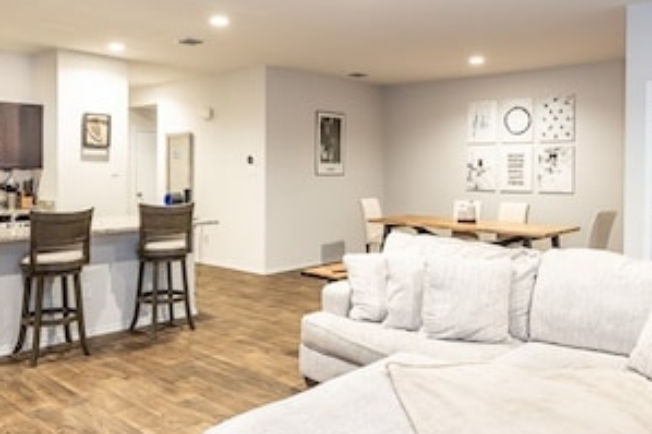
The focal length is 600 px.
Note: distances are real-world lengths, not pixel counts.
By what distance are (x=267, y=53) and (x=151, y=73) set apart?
87.6 inches

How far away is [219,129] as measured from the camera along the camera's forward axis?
8.19 meters

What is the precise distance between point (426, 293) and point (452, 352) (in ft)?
1.30

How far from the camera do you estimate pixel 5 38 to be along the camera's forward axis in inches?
238

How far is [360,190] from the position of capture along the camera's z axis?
914 centimetres

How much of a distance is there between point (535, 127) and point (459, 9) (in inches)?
141

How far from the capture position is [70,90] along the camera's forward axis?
667 cm

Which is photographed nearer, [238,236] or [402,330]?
[402,330]

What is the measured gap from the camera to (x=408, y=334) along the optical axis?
332 cm

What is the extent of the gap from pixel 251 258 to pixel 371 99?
10.5 ft

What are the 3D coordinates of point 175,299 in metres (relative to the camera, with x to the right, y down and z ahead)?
(-1.28, 0.69, 5.17)

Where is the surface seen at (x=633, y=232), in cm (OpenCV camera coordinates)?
(242, 11, 468)

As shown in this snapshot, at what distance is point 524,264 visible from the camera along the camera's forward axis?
328 centimetres

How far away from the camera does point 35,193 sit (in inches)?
275

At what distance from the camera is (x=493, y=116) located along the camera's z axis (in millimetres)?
8261

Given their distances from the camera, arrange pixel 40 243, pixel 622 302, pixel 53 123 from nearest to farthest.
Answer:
pixel 622 302 → pixel 40 243 → pixel 53 123

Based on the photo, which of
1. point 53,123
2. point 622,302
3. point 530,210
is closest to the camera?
point 622,302

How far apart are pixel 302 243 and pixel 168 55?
9.88ft

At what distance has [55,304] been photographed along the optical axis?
4.74 m

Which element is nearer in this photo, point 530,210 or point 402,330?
point 402,330

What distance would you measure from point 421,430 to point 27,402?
2626mm

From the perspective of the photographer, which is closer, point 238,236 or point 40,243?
point 40,243

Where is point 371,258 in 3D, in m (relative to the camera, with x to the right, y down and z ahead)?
(0.28, 0.24, 3.67)
